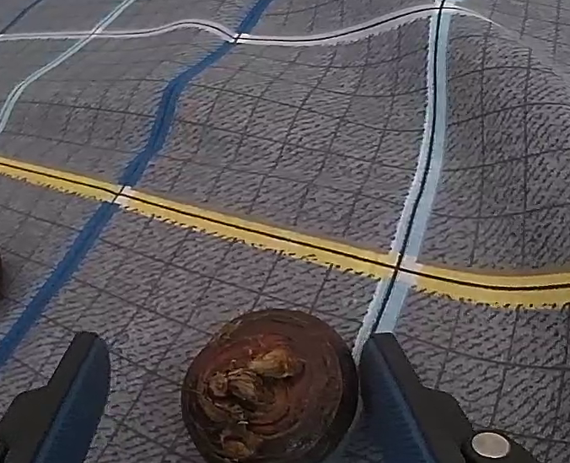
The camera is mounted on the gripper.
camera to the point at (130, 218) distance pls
0.176 m

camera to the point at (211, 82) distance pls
0.216 m

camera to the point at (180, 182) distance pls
0.182 m

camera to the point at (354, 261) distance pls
0.150 m

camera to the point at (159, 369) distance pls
0.138 m

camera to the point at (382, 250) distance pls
0.151 m

